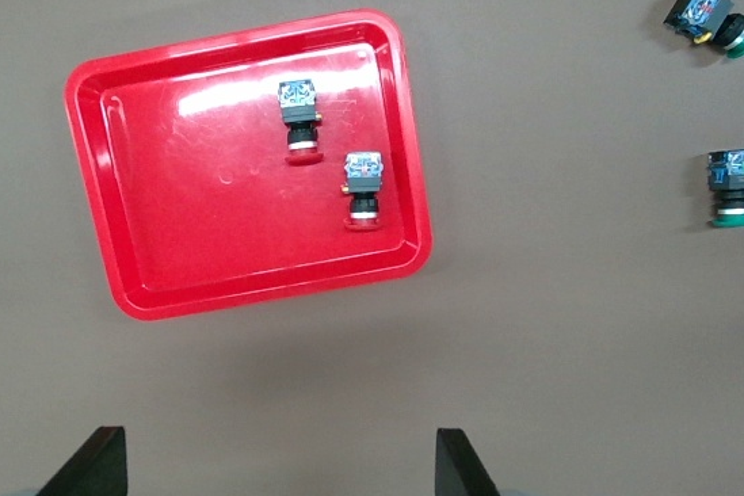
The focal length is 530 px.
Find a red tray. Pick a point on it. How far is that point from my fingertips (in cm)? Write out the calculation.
Where the fingertips would meet: pixel (283, 440), depth ≈ 16.4 cm
Red tray: pixel (208, 222), depth ≈ 55.3 cm
Ahead = object depth - fingertip depth = 55.3 - 16.4 = 38.9 cm
Right of the fingertips ≈ -10.3 cm
Down from the fingertips ≈ -8.2 cm
Distance = √(ahead² + right² + down²) = √(38.9² + (-10.3)² + (-8.2)²) = 41.1 cm
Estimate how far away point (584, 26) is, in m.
0.53
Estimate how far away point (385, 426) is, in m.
0.59
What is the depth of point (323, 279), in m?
0.54
